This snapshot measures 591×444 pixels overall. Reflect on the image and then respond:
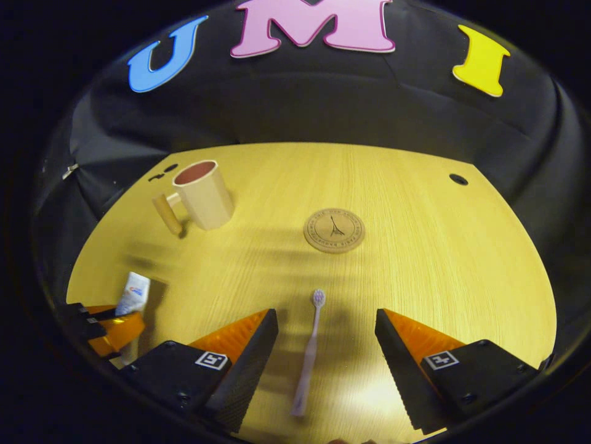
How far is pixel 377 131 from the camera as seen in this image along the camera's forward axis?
1.417ft

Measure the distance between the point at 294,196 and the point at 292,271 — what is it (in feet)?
0.537

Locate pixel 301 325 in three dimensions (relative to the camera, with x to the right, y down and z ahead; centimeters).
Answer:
(0.3, 12.6, 18.6)

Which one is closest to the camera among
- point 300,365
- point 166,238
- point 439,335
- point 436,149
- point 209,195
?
point 439,335

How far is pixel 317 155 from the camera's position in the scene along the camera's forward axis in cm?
47.0

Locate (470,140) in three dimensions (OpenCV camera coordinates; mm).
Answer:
(470, -268, 337)

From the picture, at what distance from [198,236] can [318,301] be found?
221mm

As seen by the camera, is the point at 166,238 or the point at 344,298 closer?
the point at 344,298

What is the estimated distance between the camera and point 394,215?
29.3 cm

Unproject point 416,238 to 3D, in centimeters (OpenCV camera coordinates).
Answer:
(17.9, 2.7, 25.4)

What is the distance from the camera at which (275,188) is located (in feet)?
1.225

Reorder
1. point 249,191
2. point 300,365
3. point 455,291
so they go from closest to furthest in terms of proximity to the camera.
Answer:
point 300,365 → point 455,291 → point 249,191

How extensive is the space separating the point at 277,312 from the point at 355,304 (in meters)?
0.088

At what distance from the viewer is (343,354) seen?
0.155m

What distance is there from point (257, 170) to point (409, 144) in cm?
40.8

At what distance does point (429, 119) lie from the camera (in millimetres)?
346

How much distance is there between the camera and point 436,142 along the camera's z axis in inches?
15.55

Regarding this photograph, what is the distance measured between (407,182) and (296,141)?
32.9 centimetres

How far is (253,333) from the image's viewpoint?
4.12 inches

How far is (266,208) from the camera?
0.333 meters

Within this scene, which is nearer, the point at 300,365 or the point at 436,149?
the point at 300,365

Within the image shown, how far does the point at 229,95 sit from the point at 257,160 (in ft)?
0.747

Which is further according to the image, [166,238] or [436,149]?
[436,149]
